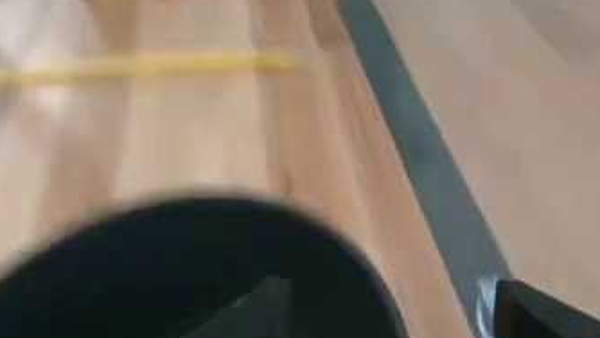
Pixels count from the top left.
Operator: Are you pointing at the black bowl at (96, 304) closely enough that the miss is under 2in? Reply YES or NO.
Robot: NO
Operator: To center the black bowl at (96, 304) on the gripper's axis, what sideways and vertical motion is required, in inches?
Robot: 4.0in left, 2.3in down.
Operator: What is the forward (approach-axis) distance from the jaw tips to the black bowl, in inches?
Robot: 3.8in forward.
